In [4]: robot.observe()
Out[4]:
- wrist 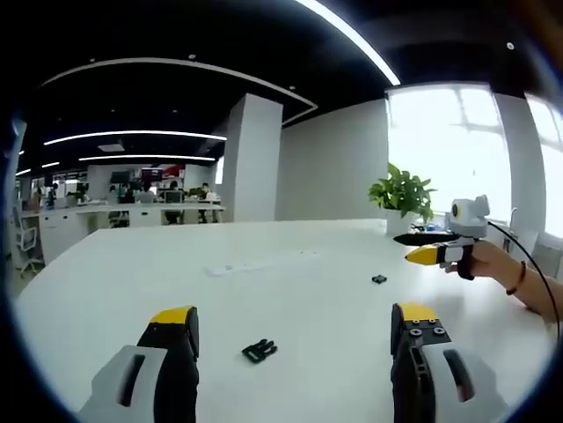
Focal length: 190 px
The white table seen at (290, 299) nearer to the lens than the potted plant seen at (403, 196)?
Yes

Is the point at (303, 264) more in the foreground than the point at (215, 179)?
Yes

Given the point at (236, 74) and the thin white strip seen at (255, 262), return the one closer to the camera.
thin white strip seen at (255, 262)

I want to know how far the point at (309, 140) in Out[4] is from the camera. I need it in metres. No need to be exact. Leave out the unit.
3.1

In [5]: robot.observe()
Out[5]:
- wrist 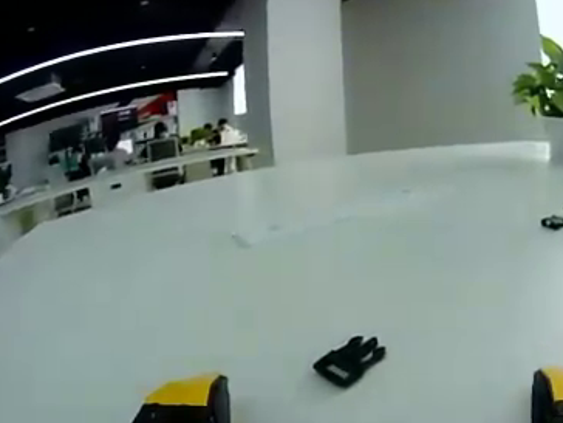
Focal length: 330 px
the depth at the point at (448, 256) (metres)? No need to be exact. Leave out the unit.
0.2

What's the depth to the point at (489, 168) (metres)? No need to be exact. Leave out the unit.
0.5

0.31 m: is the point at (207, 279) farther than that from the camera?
No

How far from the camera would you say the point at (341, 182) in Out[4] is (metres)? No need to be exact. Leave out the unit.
2.6

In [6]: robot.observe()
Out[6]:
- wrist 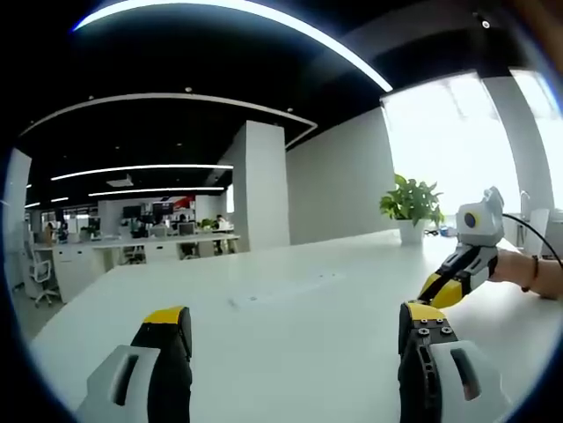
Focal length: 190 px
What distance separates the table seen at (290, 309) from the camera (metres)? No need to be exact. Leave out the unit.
0.3

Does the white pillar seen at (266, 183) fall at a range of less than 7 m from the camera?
Yes

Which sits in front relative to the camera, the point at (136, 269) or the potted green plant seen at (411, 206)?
point at (136, 269)

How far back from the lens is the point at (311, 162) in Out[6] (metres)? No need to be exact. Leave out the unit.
3.4

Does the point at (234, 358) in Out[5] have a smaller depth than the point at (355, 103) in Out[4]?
Yes

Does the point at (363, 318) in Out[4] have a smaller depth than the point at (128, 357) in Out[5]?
No

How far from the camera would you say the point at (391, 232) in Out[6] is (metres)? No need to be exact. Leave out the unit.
1.2

